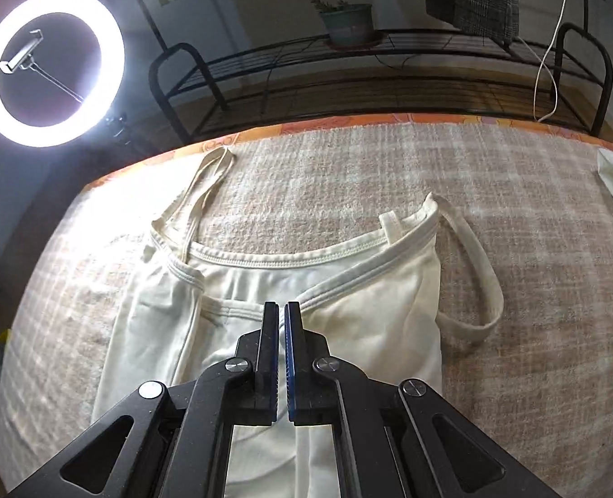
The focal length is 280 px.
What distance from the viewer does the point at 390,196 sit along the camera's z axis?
19.1 cm

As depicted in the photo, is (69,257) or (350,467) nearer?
(350,467)

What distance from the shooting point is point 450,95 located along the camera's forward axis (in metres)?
0.729

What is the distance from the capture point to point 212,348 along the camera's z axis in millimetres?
155

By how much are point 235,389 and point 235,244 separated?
0.470 feet

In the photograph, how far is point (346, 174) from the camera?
8.45 inches

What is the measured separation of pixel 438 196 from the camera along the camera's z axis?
17.2 cm

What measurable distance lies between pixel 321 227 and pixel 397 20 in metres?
1.087

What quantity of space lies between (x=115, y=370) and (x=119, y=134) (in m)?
0.356

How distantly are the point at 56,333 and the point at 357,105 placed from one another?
90.7 cm

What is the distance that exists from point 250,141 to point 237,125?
0.697 m

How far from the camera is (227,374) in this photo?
7.3 cm

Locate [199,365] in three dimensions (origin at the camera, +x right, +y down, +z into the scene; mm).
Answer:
(-63, 72, 150)

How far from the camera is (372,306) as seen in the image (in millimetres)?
129

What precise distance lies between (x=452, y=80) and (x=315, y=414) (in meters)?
1.103

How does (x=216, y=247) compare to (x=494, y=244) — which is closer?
(x=494, y=244)

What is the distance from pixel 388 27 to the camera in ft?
2.614

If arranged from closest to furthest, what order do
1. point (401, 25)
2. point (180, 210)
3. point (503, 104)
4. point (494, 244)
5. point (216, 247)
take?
point (494, 244)
point (216, 247)
point (180, 210)
point (503, 104)
point (401, 25)

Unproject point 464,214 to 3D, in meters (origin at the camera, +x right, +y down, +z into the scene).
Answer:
(0.109, -0.022, 0.167)

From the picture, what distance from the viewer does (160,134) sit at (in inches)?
40.86

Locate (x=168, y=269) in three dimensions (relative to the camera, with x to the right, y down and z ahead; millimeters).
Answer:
(-101, 16, 185)

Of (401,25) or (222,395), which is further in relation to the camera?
(401,25)

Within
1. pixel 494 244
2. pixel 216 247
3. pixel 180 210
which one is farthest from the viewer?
pixel 180 210
